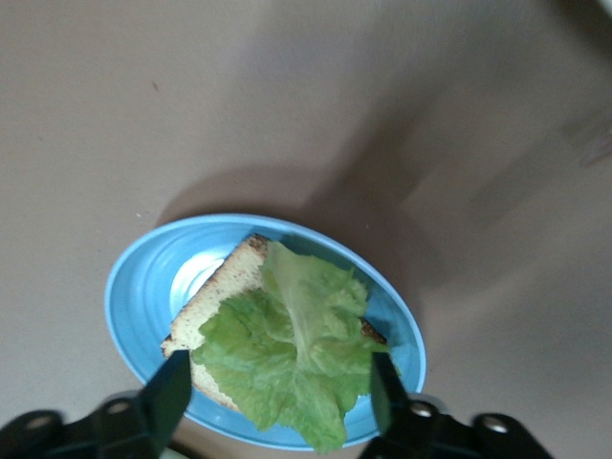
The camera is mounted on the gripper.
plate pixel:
135,288
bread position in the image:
225,292
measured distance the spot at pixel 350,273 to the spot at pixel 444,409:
15.3 centimeters
